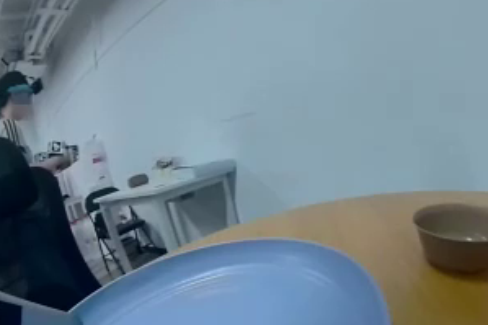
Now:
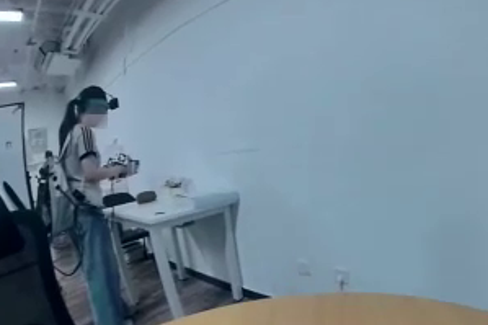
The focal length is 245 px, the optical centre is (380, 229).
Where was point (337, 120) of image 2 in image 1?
[330, 74]
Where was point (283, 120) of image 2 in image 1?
[275, 80]
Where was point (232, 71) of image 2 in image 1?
[217, 40]
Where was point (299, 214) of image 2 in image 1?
[300, 171]
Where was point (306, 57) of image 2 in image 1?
[294, 19]
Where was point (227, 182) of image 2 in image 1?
[222, 150]
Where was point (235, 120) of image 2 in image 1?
[225, 87]
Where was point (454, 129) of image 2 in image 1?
[443, 73]
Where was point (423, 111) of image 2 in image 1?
[413, 59]
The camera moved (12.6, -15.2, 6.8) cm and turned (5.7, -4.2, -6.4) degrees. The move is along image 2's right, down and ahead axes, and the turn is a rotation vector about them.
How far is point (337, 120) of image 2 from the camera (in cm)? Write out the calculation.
Match in image 1: (330, 74)
Lens distortion: too large to triangulate
Depth: about 110.1 cm
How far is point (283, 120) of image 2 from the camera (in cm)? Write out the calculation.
Match in image 1: (275, 80)
Lens distortion: too large to triangulate
Depth: about 117.4 cm
